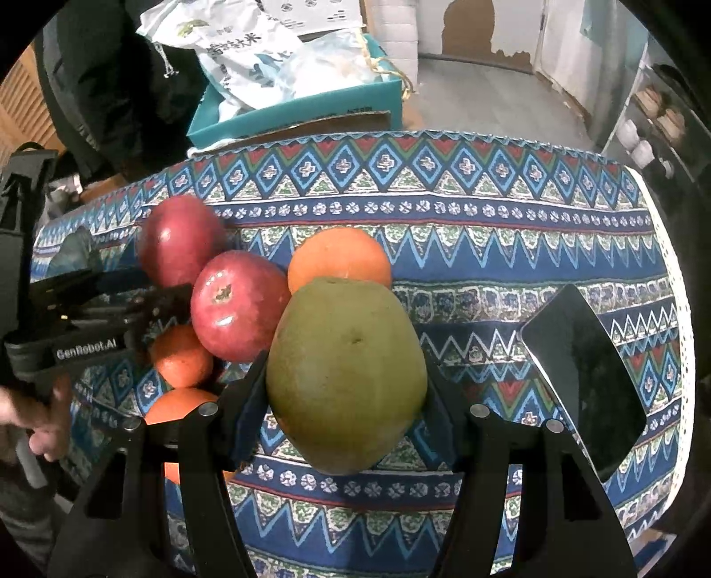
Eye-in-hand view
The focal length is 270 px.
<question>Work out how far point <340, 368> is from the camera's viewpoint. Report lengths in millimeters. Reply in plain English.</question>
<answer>The distance from the camera to point <340, 368> comes out to 77 millimeters.</answer>
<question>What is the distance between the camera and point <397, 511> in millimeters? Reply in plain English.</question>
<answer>The estimated depth of point <397, 511> from the camera is 125 millimeters.</answer>
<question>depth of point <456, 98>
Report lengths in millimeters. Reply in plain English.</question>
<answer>Point <456, 98> lies at roughly 832 millimeters from the camera.</answer>
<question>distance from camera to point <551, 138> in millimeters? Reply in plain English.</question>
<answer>Point <551, 138> sits 705 millimeters from the camera.</answer>
